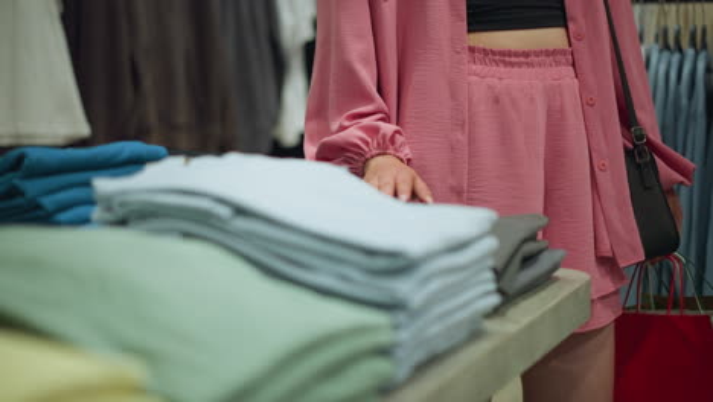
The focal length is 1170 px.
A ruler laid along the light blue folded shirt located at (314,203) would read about 0.35 m.
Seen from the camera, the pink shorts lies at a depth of 1.74 m.
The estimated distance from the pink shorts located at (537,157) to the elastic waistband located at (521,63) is 0.14 m.
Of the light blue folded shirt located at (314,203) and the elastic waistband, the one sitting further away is the elastic waistband.
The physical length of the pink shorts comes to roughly 0.44 m.
